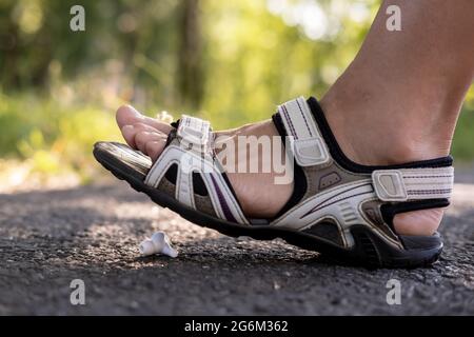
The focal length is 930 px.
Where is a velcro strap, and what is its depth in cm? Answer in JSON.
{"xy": [413, 183], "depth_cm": 66.6}
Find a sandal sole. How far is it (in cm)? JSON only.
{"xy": [353, 257], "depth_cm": 66.8}
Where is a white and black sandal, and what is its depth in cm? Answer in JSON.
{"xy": [315, 201], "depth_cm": 66.5}
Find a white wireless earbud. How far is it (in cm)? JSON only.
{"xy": [157, 245], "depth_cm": 69.5}
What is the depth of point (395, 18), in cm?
66.8
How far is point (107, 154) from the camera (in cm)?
66.4
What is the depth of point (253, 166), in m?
0.682
